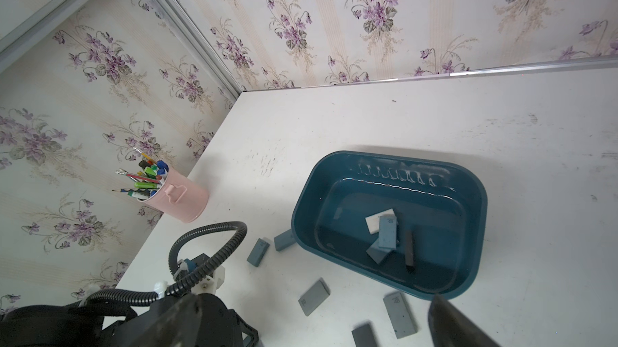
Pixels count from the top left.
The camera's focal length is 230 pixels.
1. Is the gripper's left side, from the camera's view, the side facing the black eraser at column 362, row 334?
no
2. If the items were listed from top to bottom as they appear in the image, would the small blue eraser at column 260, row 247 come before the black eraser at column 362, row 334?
yes
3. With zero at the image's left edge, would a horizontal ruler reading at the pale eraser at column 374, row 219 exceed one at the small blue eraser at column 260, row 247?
yes
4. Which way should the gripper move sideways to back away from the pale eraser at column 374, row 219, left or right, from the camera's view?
left
